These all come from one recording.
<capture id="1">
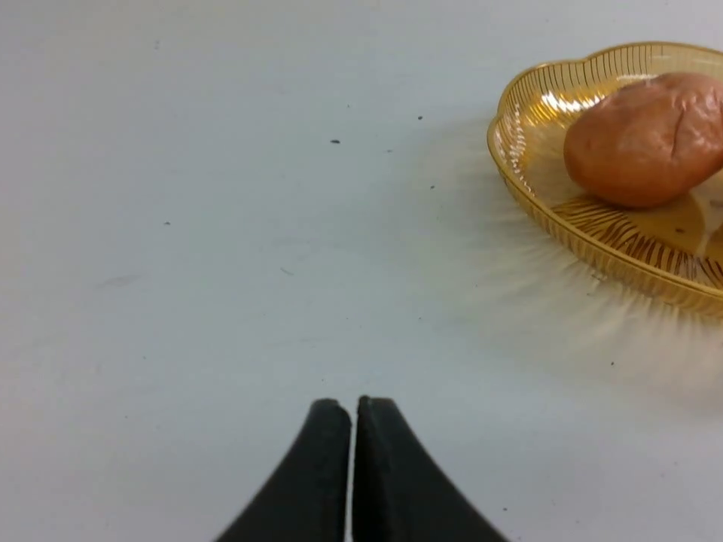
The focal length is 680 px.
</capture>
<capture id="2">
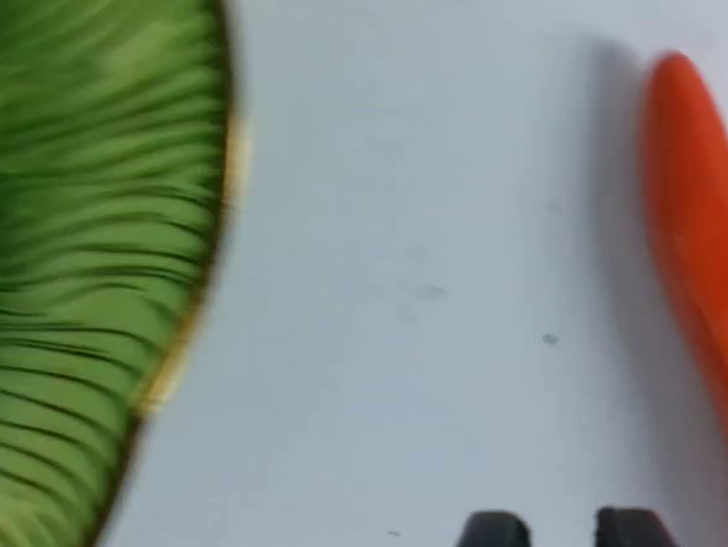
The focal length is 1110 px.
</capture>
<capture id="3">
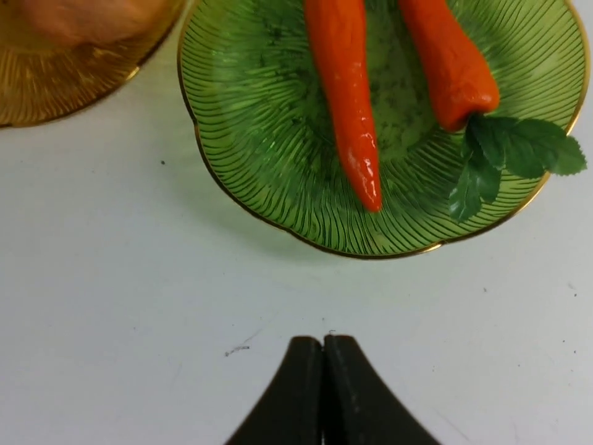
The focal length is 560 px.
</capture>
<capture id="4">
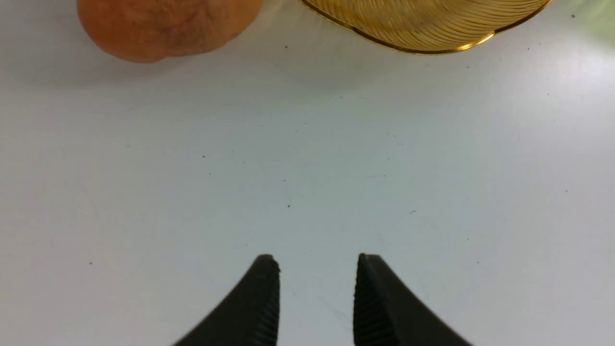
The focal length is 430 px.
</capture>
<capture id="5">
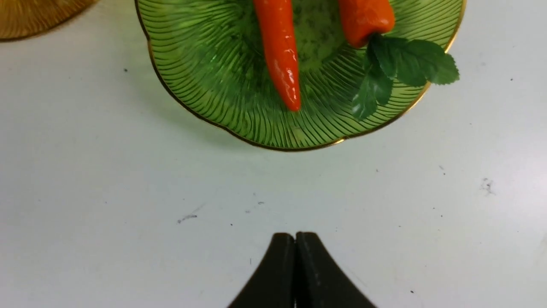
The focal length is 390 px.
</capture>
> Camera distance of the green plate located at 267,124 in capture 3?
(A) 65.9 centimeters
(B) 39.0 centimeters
B
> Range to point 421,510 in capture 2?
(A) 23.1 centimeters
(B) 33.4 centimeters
A
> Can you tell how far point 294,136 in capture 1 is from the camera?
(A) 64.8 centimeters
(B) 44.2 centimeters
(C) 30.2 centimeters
B
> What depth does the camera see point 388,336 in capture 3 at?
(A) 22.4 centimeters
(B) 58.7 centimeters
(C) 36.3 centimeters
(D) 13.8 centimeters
C
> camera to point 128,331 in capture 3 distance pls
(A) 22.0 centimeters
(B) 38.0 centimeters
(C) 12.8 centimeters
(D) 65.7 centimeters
B
